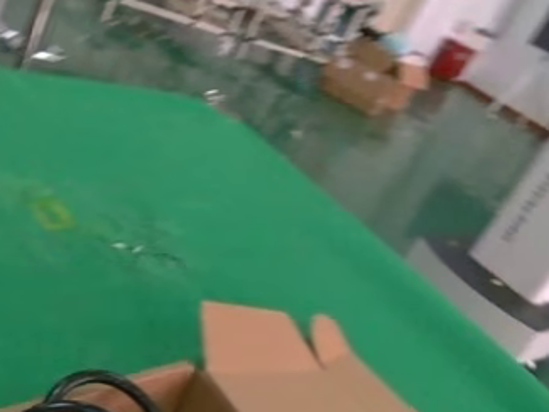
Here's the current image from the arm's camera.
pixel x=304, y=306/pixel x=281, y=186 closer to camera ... Pixel x=304, y=306
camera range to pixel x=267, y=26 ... 205.5 inches
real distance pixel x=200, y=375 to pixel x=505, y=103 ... 267.2 inches
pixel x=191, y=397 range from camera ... 14.8 inches
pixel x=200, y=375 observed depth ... 14.7 inches
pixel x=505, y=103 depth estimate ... 262.9 inches
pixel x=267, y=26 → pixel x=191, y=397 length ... 200.0 inches
